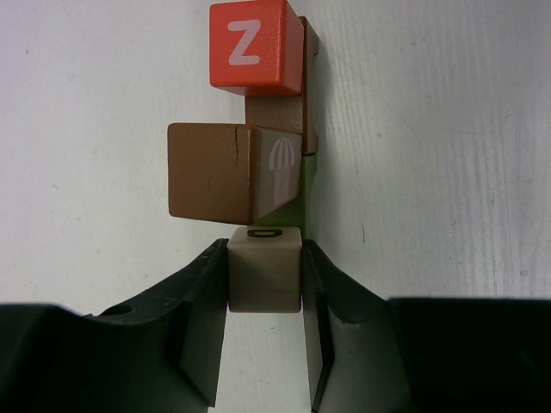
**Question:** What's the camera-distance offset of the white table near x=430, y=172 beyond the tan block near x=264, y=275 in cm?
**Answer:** 4.4

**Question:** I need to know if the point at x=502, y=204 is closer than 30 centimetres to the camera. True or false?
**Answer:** true

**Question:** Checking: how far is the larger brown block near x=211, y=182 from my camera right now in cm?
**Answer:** 10.4

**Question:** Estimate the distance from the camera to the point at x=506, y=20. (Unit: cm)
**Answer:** 15.4

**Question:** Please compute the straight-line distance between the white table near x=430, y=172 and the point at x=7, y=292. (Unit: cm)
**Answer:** 33.3

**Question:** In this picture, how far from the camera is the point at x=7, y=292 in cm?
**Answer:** 27.5

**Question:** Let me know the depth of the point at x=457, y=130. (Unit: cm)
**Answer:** 16.7

